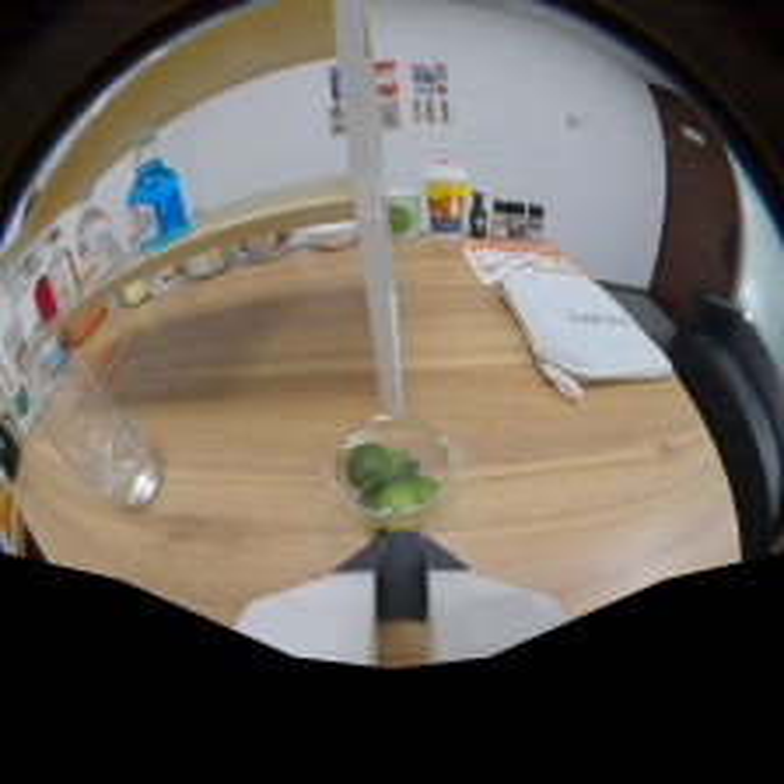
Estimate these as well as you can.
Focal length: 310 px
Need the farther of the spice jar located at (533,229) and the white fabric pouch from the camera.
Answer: spice jar
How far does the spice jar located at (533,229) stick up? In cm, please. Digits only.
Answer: 7.4
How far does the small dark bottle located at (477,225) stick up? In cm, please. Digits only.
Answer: 8.7
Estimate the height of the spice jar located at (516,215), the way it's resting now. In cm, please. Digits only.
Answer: 7.6
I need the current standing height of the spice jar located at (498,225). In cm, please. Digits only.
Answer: 7.2
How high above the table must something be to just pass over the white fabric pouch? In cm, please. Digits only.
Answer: 2.1
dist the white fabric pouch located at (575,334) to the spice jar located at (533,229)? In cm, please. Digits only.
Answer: 37.2
